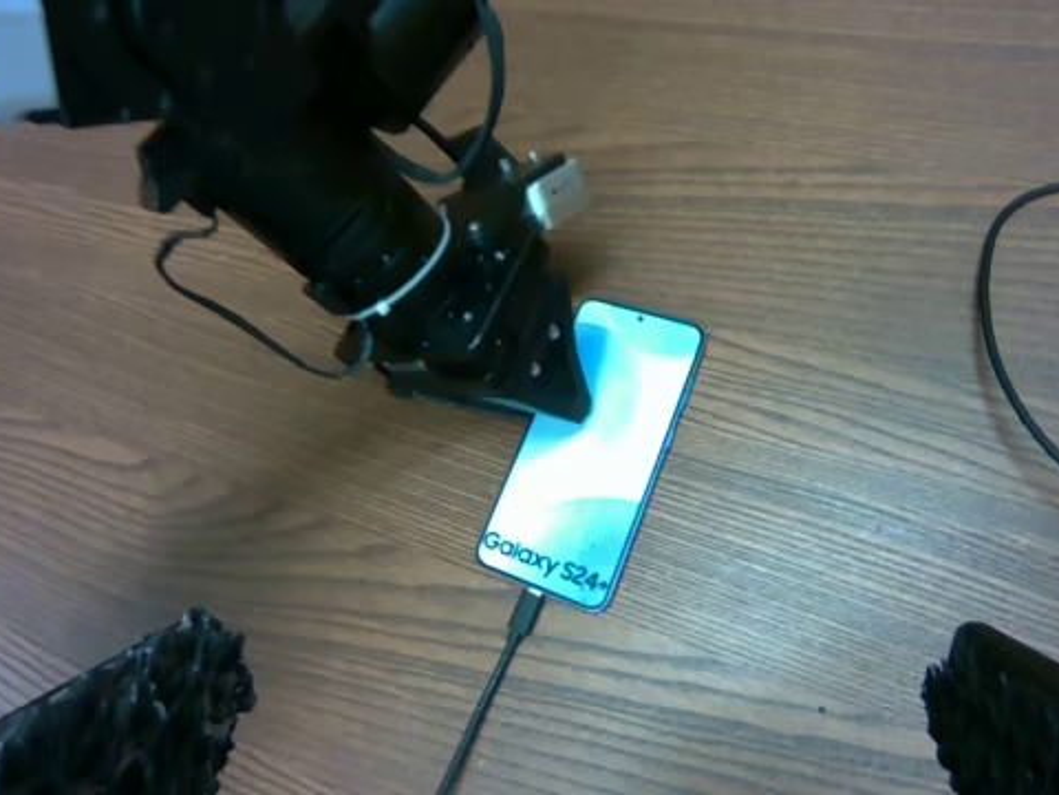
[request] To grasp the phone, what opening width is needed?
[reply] approximately 7.5 centimeters
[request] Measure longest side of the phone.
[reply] approximately 15.6 centimeters
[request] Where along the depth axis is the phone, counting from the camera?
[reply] approximately 36.7 centimeters
